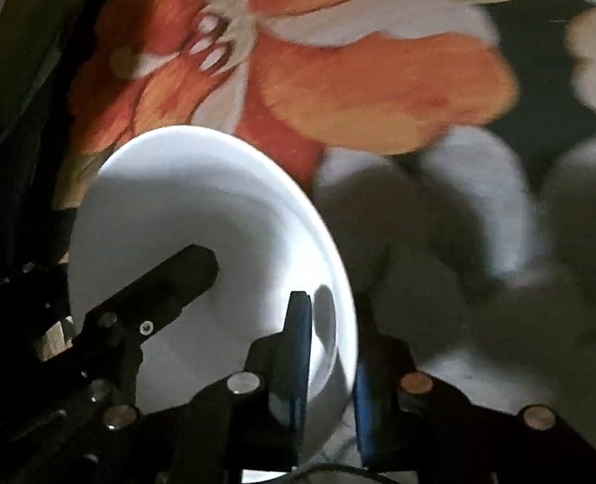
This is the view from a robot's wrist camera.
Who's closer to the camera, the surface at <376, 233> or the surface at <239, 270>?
The nearer one is the surface at <239, 270>.

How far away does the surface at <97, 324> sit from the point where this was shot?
The surface at <97, 324> sits about 11 cm away.

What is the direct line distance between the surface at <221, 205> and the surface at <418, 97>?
I'd say 13 cm.

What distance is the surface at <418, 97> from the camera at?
Around 20 cm.

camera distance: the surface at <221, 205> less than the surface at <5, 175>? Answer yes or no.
Yes

